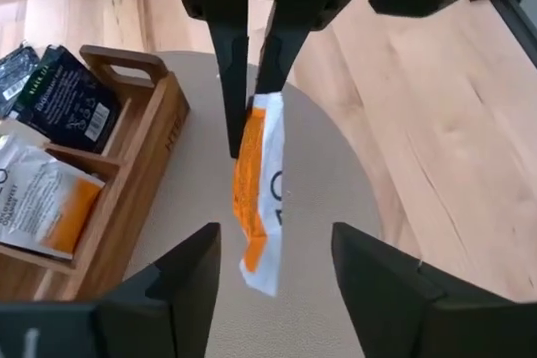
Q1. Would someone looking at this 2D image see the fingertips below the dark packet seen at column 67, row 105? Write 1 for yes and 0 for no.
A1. 1

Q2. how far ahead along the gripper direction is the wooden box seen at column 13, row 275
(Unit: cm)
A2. 9.5 cm

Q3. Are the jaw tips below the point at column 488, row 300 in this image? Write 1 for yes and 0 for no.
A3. 0

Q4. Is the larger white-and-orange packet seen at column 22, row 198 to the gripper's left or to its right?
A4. left

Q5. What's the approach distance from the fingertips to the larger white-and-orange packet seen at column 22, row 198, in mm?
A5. 98 mm

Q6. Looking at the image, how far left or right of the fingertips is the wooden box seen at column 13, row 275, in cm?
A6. 17.8 cm to the left

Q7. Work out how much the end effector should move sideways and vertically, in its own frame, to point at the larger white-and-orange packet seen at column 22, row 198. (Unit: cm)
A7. 15.9 cm to the left, then 2.6 cm down

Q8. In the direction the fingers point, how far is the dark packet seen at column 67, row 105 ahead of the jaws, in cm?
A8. 14.7 cm

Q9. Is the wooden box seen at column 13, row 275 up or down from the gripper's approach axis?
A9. down

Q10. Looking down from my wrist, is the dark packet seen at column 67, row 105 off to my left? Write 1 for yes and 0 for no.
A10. 1

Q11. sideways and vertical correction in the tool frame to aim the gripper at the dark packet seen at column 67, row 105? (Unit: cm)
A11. 14.5 cm to the left, then 2.8 cm up

